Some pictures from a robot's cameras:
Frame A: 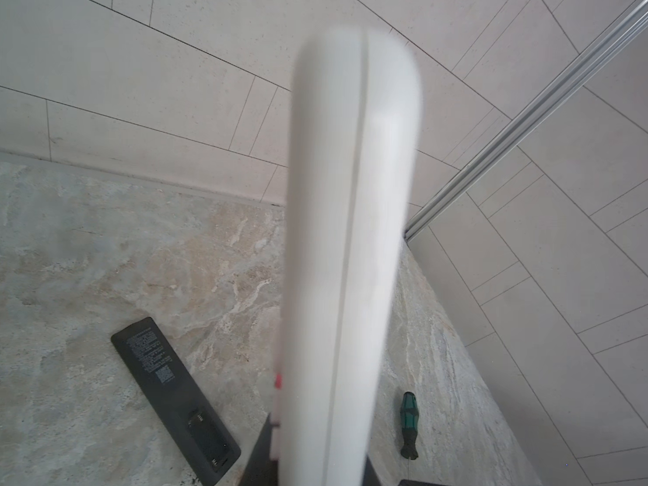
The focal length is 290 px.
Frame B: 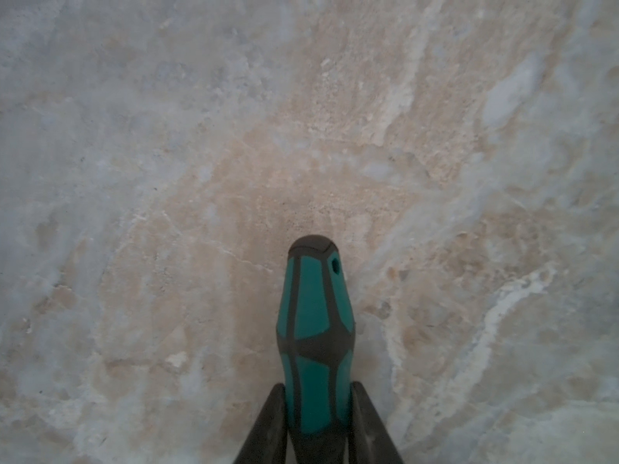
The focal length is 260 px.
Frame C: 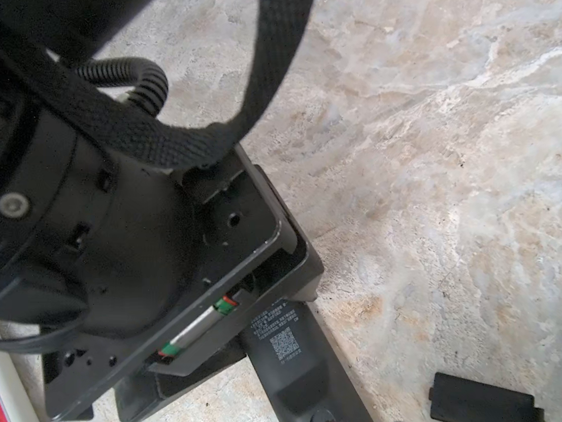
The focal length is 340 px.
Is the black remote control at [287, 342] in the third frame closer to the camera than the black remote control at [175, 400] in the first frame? yes
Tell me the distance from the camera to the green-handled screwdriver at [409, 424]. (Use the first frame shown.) 43.3 centimetres
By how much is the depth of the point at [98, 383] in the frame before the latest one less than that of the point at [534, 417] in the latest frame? 5.2 centimetres
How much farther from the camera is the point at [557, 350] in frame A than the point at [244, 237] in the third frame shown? 49.5 centimetres
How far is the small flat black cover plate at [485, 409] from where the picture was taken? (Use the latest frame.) 16.3 centimetres
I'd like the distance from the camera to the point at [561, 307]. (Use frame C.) 17.5 centimetres
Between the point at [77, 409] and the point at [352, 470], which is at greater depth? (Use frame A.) the point at [77, 409]
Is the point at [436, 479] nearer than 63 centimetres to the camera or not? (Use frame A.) yes
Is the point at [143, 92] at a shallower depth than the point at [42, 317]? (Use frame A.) no
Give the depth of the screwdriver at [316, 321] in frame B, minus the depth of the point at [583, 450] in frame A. -48.8 centimetres
